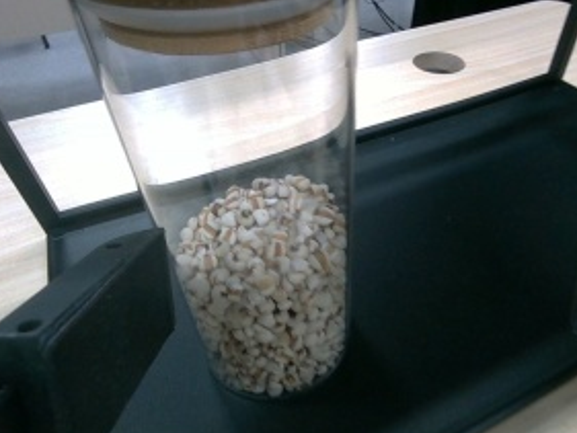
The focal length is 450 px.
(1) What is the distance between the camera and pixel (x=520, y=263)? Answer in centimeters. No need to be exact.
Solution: Around 21 cm.
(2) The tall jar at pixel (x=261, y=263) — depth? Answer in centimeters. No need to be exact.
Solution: It's roughly 13 cm from the lens.
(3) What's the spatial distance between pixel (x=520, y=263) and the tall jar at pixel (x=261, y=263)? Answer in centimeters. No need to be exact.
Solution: About 15 cm apart.
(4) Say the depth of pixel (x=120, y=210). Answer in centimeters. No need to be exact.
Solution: Pixel (x=120, y=210) sits about 27 cm away.
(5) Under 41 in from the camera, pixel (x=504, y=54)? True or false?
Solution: True
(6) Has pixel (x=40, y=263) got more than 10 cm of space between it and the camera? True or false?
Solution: True
